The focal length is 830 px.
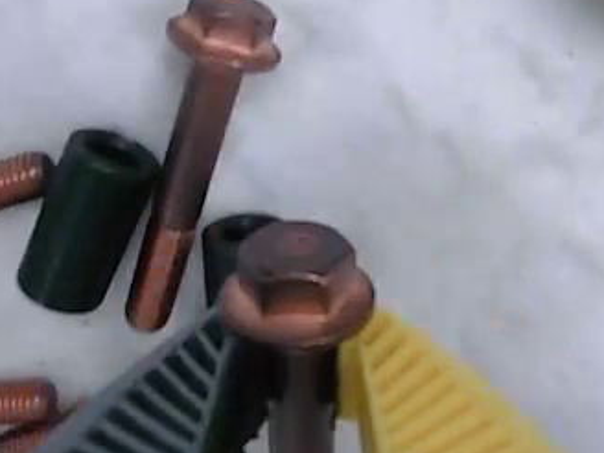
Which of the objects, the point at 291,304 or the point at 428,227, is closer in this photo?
the point at 291,304

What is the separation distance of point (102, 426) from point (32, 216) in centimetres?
8.3

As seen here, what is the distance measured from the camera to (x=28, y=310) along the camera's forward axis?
0.181 m

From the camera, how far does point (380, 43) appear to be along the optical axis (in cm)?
15.1

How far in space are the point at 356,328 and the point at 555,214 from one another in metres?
0.064

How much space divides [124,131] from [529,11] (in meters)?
0.079

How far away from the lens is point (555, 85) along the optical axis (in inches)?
5.93

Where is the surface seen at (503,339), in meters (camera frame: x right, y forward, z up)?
(0.042, 0.173, -0.024)

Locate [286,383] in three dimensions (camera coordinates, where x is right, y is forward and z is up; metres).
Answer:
(-0.002, 0.118, -0.022)

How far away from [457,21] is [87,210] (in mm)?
76

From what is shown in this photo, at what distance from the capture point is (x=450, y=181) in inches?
6.30

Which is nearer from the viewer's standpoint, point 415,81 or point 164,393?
point 164,393

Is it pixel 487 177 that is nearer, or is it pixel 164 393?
pixel 164 393

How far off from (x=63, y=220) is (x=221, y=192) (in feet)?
0.099

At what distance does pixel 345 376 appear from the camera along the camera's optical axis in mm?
117

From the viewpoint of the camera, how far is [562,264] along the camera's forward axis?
6.47 inches

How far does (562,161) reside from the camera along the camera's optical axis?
0.156 metres

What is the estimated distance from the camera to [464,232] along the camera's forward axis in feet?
0.537

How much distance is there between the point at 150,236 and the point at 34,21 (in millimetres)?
46

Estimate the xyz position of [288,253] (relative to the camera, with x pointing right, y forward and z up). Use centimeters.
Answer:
(-0.2, 11.6, -0.4)

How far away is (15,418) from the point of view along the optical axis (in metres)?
0.187
